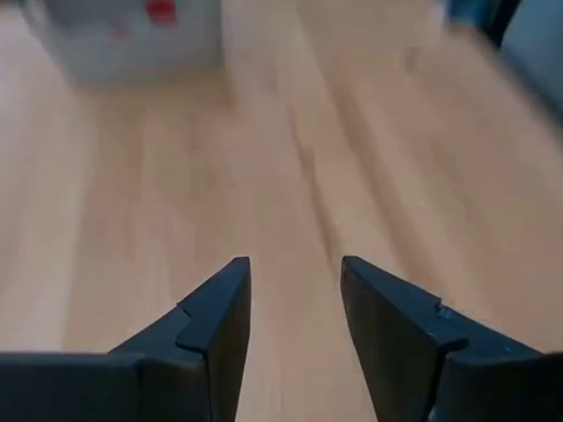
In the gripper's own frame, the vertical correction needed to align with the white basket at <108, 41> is 9.0cm up.
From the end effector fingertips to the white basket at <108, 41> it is 36.1cm.
